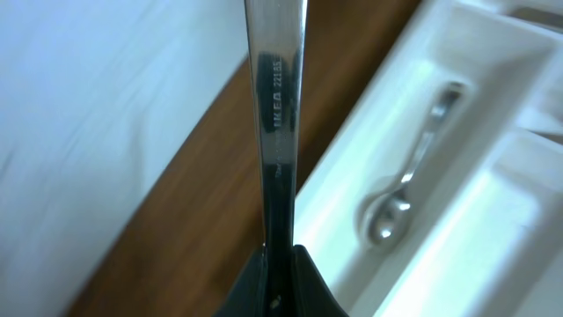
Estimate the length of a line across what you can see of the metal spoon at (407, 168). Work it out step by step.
Actual size ≈ 15.8 cm
Edges: (375, 246), (434, 105)
Size in pixels = sqrt((434 - 375)^2 + (246 - 105)^2) = 153 px
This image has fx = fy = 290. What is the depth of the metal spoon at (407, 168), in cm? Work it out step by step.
Distance from the camera = focal length * actual size / size in pixels = 290 * 15.8 / 153 = 29.9 cm
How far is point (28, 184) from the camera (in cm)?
27.5
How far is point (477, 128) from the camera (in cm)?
27.3
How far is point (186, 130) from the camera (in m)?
0.390
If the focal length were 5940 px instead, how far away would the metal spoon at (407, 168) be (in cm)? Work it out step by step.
Distance from the camera = focal length * actual size / size in pixels = 5940 * 15.8 / 153 = 613.4 cm
